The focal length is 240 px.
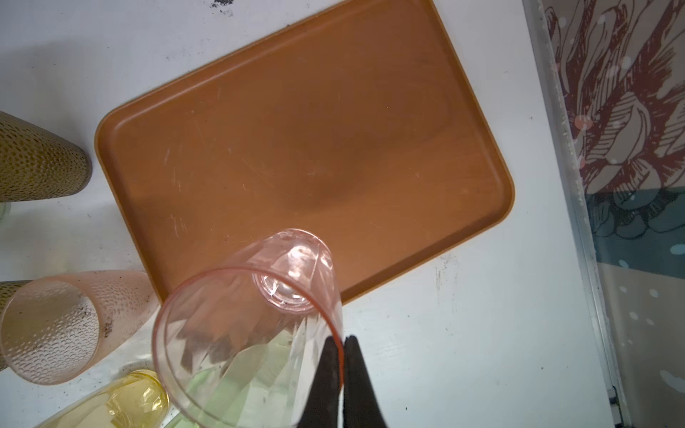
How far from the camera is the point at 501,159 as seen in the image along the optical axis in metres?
0.255

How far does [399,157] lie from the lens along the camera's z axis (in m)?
0.262

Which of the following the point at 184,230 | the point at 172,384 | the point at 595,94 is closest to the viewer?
the point at 172,384

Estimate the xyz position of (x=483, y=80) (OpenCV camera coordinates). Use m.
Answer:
(0.160, -0.137, 0.270)

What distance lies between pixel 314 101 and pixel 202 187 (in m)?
0.147

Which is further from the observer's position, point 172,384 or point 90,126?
point 90,126

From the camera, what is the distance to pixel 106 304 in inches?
7.33

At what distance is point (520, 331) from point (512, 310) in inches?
0.90

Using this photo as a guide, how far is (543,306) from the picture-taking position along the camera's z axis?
0.876 ft

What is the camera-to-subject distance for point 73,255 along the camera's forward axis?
25.3 cm

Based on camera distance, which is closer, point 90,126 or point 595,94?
point 90,126

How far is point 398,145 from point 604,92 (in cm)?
24.3

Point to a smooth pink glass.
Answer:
(248, 334)

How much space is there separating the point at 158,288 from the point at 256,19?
28.9cm

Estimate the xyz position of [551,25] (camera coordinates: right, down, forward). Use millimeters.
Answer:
(277, -229, 317)

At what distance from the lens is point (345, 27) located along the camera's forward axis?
0.263 m

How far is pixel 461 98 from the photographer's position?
26.3cm

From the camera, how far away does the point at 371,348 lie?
260 mm

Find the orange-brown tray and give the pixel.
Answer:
(296, 129)
